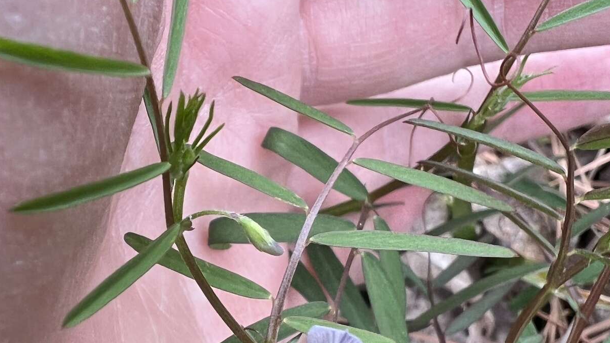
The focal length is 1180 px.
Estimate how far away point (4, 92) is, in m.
0.124
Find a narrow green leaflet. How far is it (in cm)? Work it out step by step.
Position in the image: (410, 244)
Opposite edges: (312, 237), (513, 252)
Apparent span = √((513 - 312)² + (252 - 237)²) = 202 px
Actual span ≈ 2.5 cm
Depth = focal length · actual span / apparent span = 1180 · 2.5 / 202 = 14.6 cm
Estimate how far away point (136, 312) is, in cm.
19.6
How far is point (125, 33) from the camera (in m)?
0.132
